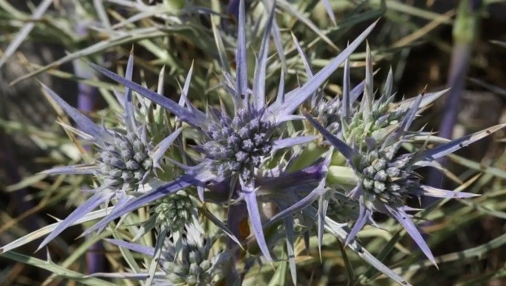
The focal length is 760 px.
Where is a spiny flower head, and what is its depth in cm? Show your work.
Pixel: (110, 156)
Endpoints: (39, 247), (131, 56)
Size in pixels = √((131 - 39)² + (247 - 56)²) = 212 px
Real size ≈ 4.0 cm
Distance from the camera = focal length × real size / size in pixels = 760 × 4.0 / 212 = 14.3 cm
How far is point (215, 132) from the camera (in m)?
0.143
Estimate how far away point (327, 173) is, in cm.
14.9
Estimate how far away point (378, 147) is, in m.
0.146
